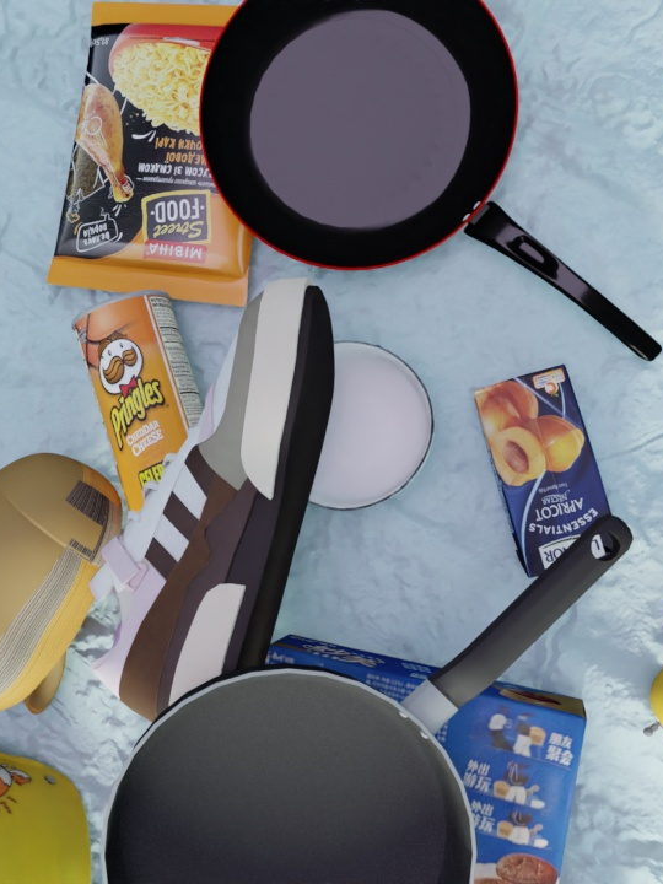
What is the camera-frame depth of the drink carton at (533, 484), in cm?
73.7
